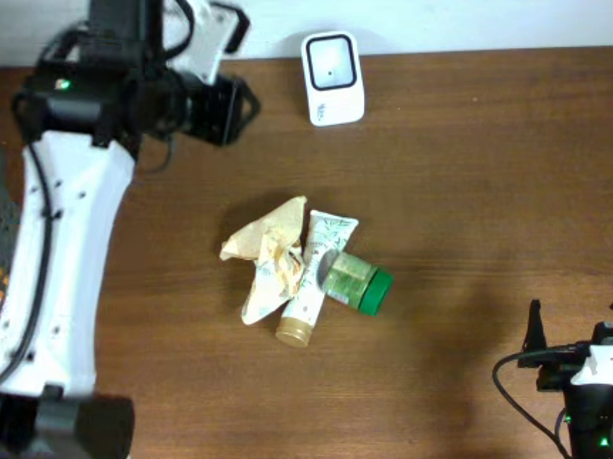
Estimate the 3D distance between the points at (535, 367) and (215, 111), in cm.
45.3
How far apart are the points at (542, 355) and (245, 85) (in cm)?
42.6
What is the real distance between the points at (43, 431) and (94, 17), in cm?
31.8
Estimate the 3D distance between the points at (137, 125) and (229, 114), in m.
0.141
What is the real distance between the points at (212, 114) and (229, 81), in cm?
3.7
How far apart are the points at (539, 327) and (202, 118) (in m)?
0.434
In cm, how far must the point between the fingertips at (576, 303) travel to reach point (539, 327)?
7.0
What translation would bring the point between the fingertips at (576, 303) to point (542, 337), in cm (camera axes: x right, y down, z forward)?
-5.6, 3.4, -4.7
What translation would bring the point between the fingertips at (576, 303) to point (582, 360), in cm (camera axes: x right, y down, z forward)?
-2.0, 5.6, -6.8
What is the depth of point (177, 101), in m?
0.580
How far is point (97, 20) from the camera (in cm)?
51.1
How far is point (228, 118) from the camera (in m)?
0.620
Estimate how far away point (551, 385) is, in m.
0.737
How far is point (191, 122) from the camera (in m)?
0.614
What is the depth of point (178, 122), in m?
0.597
